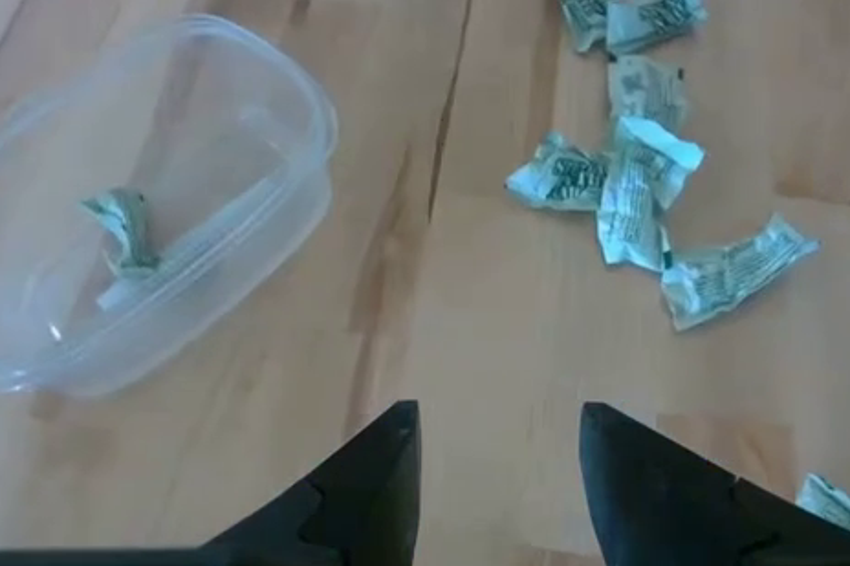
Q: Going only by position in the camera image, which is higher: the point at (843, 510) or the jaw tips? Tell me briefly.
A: The jaw tips are higher in the camera image.
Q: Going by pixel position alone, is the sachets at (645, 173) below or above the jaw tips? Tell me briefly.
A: The sachets at (645, 173) appears above the jaw tips in the photo.
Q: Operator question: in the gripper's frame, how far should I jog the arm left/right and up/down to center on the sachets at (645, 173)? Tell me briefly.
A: Move 62 millimeters right and 33 millimeters up.
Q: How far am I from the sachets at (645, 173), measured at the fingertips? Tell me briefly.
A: Something like 145 millimeters.
